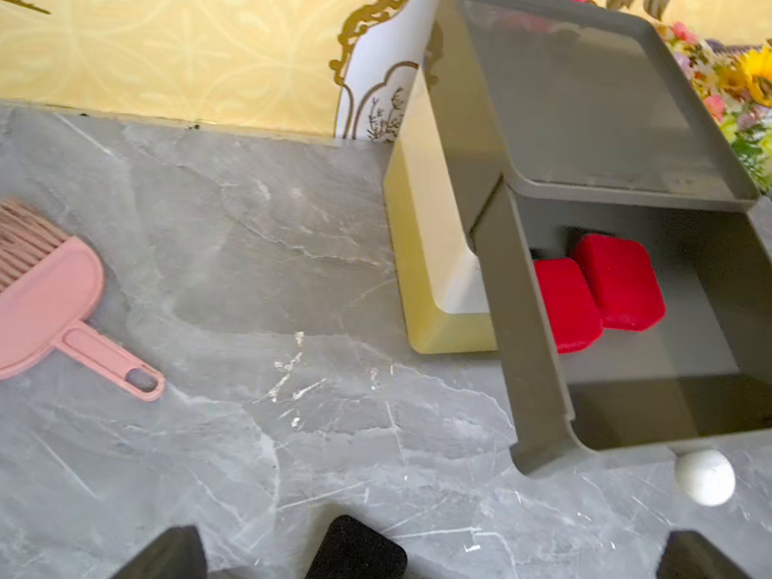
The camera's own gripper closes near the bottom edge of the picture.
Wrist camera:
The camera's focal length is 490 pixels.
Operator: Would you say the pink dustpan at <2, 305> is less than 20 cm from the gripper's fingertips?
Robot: Nope.
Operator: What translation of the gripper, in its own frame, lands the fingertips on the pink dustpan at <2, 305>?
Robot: Left 30.2 cm; down 8.3 cm; forward 24.1 cm.
